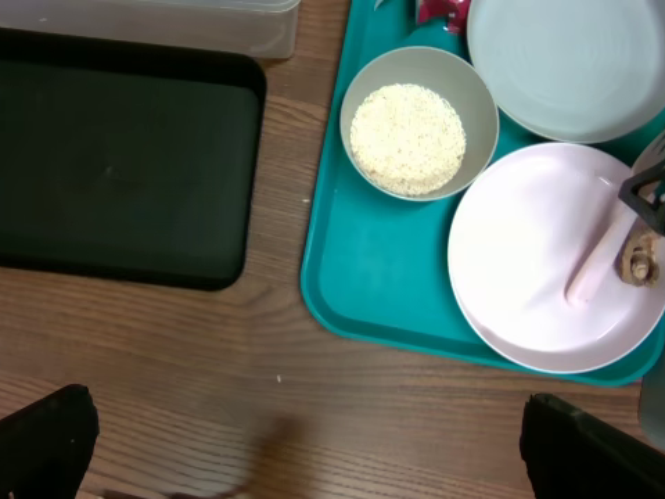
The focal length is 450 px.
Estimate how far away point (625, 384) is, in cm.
37.7
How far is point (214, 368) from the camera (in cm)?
37.8
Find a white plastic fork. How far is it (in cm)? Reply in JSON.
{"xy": [583, 284], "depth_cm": 37.6}
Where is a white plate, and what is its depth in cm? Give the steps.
Position in the image: (535, 215)
Edges: (498, 160), (616, 359)
Span in the image = sqrt((616 - 498)**2 + (359 - 160)**2) = 231 px
Real span ~ 18.7 cm
Distance = focal length * real span / span in the image = 450 * 18.7 / 231 = 36.4 cm
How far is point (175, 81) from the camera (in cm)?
38.9
